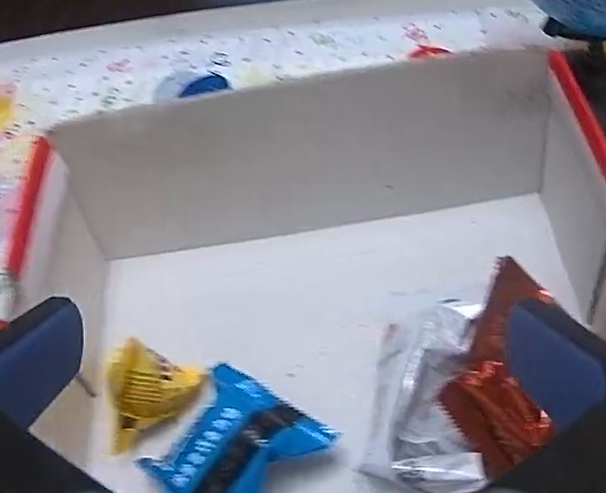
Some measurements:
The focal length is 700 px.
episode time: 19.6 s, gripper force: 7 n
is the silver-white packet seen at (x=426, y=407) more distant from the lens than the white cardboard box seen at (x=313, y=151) no
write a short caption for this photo a gripper reaches over an open box holding a few shiny wrapped snacks.
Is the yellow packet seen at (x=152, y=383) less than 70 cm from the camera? yes
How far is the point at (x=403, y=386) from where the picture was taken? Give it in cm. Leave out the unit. 31.0
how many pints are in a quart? 2 pints
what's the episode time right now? 19.6 s
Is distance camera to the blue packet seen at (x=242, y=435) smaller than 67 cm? yes
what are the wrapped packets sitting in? a white box
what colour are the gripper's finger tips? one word blue
